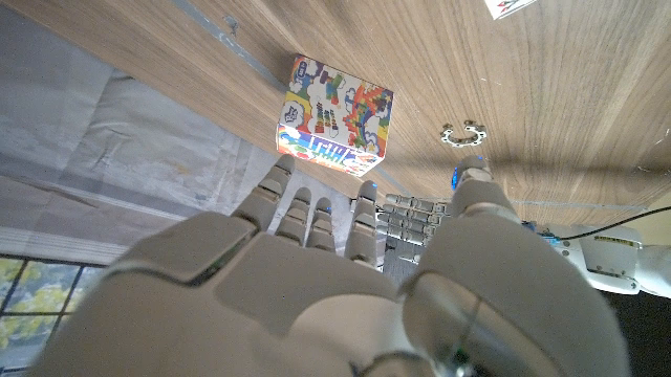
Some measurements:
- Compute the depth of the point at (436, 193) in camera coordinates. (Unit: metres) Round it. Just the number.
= 0.64
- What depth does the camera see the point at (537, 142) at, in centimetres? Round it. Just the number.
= 33
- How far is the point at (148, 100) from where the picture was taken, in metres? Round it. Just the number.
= 0.43
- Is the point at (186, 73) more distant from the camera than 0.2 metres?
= Yes
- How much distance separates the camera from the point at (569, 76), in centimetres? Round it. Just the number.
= 23
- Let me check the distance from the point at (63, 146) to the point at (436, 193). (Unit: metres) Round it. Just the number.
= 0.74
